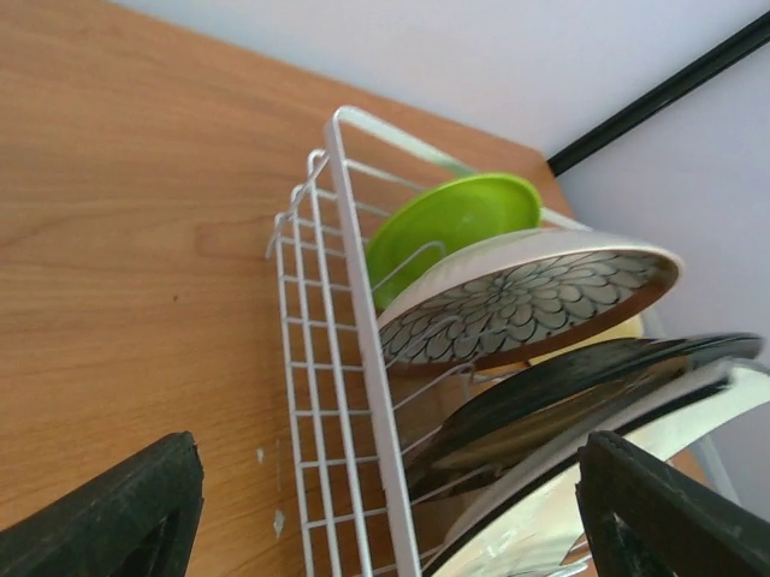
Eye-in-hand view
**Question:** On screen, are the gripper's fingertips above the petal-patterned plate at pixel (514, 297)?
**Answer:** No.

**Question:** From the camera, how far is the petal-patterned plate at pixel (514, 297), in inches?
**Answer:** Roughly 13.5 inches.

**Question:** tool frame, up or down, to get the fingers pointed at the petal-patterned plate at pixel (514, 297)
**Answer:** Down.

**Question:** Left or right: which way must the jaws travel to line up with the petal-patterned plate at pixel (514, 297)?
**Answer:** Right.

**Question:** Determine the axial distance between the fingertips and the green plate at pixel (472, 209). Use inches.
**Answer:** Roughly 9.7 inches.

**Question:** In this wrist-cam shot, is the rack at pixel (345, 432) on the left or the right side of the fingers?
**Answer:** Left.

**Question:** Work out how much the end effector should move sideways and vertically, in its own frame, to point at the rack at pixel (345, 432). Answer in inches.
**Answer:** 0.8 inches left / 3.5 inches down.

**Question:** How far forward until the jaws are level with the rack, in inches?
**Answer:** Roughly 4.3 inches.

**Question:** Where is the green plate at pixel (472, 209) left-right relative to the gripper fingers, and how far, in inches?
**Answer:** 2.3 inches right.

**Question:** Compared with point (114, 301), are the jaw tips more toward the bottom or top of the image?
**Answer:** Bottom.

